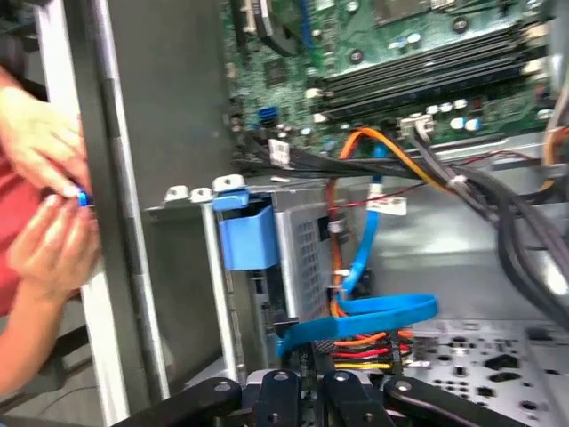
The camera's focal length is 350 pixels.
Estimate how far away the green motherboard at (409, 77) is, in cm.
27.3
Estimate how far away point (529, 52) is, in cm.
22.1
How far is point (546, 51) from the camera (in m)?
0.215
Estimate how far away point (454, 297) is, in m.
0.284
